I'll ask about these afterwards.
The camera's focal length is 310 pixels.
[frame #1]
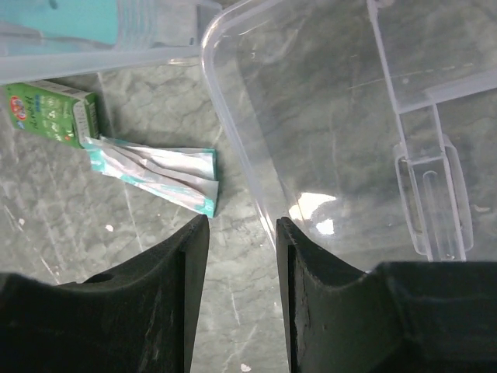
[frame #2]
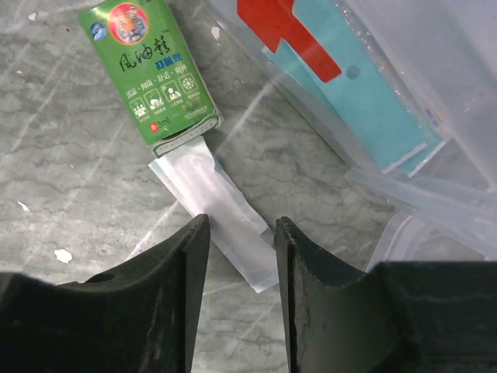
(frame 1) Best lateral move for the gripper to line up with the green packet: left.
